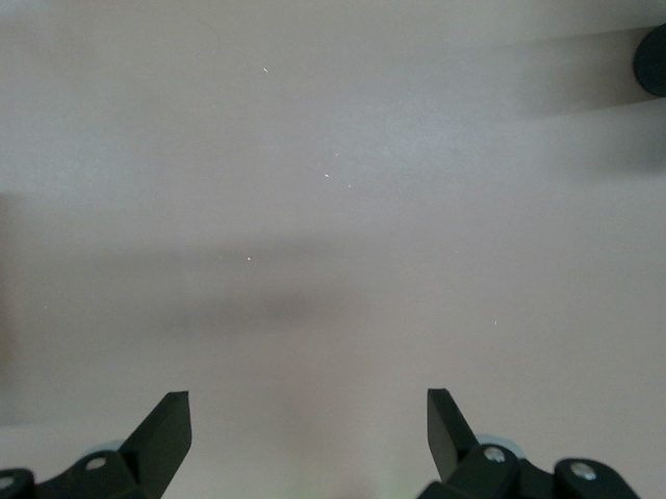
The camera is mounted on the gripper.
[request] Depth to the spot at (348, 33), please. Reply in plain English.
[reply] The spot at (348, 33) is at a depth of 55.8 centimetres.
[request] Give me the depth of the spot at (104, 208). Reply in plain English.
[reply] Relative to the camera, the spot at (104, 208) sits at a depth of 61.4 centimetres.
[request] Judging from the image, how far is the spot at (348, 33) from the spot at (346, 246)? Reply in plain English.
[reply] The estimated distance from the spot at (346, 246) to the spot at (348, 33) is 30.1 centimetres.
